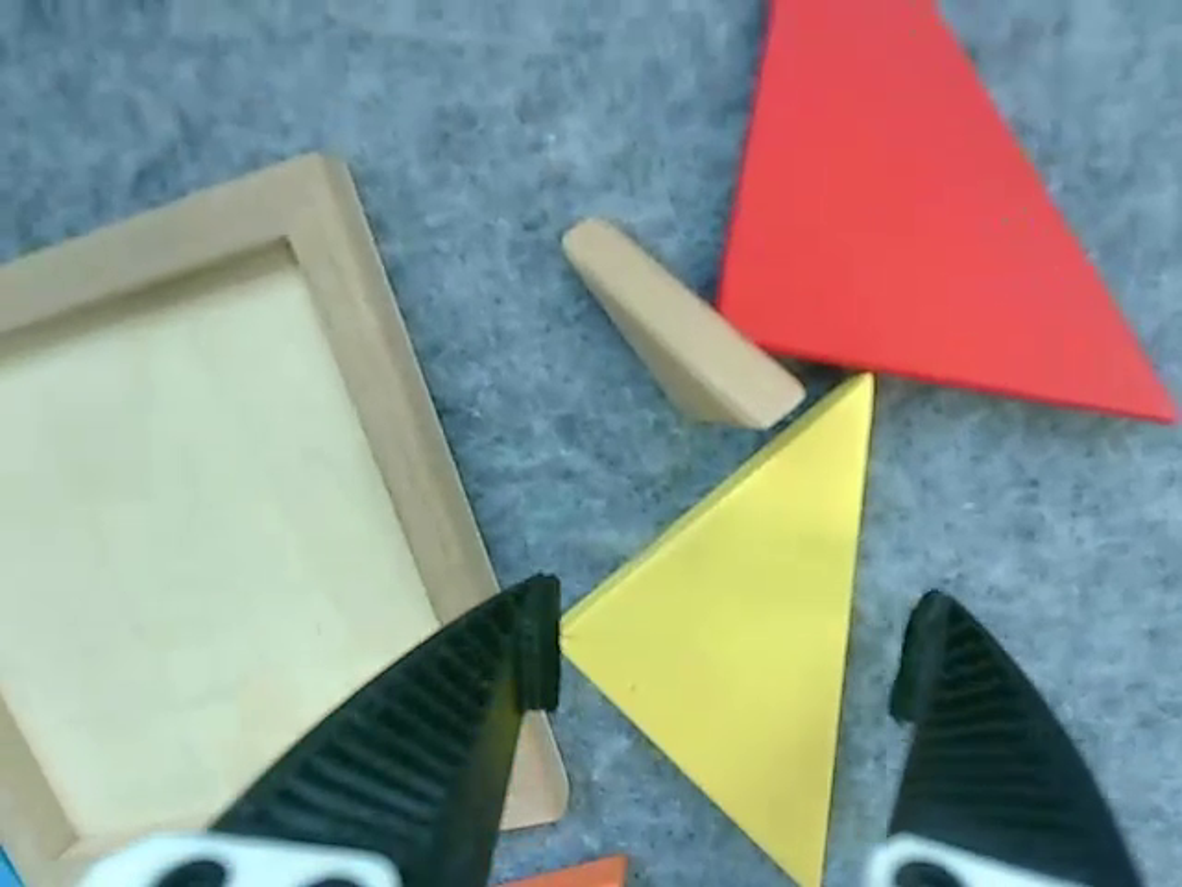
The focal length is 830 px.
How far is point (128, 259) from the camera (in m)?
0.132
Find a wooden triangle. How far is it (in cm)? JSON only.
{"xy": [721, 379], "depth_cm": 10.6}
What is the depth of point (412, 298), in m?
0.136
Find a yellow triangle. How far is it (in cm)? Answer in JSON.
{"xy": [711, 638], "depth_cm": 13.5}
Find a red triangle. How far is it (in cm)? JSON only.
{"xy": [900, 244], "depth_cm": 11.6}
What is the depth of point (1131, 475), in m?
0.128
